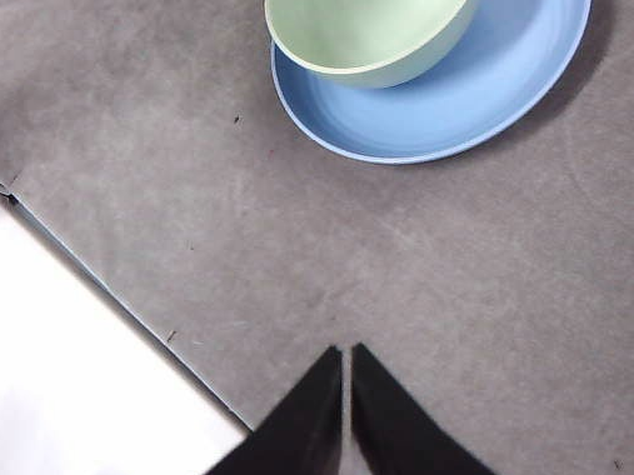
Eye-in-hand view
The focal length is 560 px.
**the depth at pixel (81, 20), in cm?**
51.2 centimeters

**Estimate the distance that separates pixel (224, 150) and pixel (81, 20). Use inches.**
8.7 inches

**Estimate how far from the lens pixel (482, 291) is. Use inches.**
12.0 inches

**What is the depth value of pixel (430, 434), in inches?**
3.3 inches

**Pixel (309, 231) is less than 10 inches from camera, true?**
No

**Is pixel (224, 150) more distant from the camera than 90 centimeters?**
No

